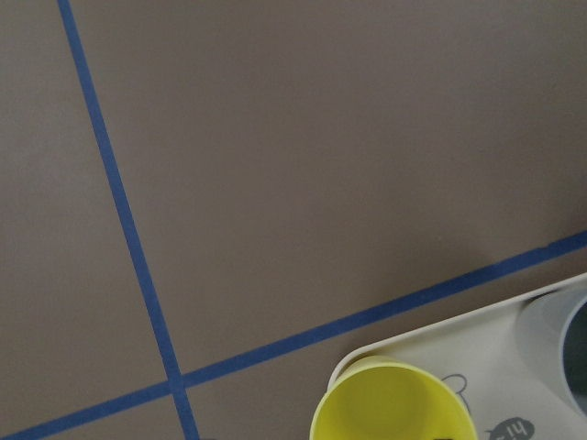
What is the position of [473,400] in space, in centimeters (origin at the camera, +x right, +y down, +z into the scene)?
(11.4, 11.3, 27.1)

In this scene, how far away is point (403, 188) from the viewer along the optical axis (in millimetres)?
299

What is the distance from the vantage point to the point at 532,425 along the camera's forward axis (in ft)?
0.867

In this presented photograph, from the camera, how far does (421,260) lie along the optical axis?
0.290m

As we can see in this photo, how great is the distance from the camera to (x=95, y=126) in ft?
1.111

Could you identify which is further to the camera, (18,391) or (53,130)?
(53,130)

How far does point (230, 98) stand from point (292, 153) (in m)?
0.066

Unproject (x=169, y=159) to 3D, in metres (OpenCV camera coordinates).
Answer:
(-0.095, -0.049, 0.326)

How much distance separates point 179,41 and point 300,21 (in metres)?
0.098

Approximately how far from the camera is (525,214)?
0.938 feet

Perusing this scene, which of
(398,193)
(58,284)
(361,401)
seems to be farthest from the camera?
(58,284)

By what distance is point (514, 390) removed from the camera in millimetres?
268

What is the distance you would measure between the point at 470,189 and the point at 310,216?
4.41 inches

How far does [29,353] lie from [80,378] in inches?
1.79

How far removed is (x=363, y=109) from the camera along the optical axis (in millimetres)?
312

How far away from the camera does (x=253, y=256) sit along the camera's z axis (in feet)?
1.004

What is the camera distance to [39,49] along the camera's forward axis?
35.7 cm

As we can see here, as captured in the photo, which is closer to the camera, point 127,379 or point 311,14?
point 127,379

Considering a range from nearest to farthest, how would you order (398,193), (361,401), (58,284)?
1. (361,401)
2. (398,193)
3. (58,284)

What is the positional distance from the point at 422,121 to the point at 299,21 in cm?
12.3

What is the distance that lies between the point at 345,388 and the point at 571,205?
19.3 centimetres

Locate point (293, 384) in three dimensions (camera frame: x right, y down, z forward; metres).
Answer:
(-0.001, 0.110, 0.289)
